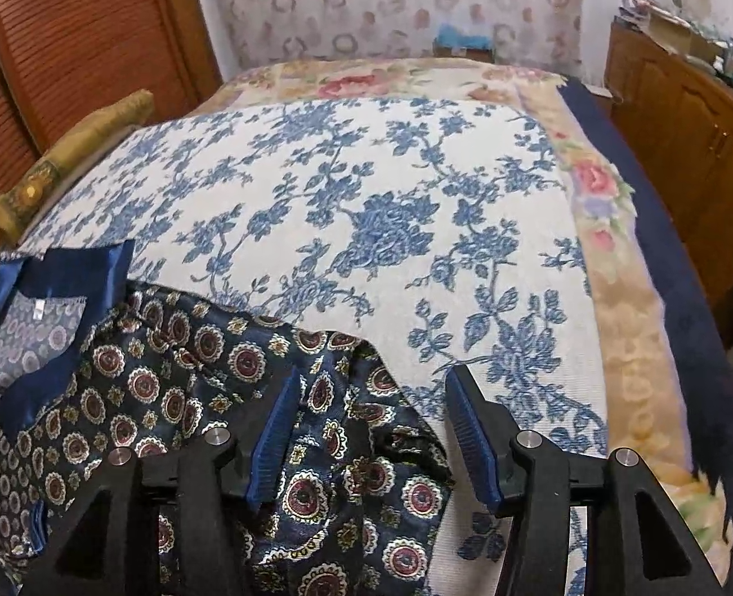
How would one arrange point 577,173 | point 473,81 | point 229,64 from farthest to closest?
point 229,64, point 473,81, point 577,173

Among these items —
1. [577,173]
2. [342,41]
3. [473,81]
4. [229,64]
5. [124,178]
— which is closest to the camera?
[124,178]

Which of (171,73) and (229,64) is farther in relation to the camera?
(229,64)

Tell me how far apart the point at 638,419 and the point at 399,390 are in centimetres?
39.6

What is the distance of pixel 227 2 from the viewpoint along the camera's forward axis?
1444 millimetres

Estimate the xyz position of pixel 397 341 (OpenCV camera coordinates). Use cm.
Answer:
(1.3, 1.9, 14.9)

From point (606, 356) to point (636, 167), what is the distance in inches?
23.24

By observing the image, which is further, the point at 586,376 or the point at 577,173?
the point at 577,173

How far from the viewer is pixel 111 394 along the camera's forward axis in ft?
0.389

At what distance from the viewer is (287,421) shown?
9.0cm

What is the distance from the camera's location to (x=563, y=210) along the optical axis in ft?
0.595

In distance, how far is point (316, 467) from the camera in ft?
0.325

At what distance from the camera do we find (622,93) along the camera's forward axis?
1.239 metres

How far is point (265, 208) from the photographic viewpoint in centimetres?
21.5

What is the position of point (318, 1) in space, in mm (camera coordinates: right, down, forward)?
(-283, -1688, 1435)

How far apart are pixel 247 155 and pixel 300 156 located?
0.175ft

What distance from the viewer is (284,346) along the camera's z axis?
0.425ft

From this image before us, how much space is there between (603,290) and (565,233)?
1.201 ft

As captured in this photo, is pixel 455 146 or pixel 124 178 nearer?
pixel 455 146

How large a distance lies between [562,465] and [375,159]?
0.730 ft

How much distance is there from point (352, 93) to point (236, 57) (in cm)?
147.9

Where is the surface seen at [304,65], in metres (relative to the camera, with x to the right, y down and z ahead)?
(-0.269, -0.977, 1.215)

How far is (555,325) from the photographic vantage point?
14.1cm
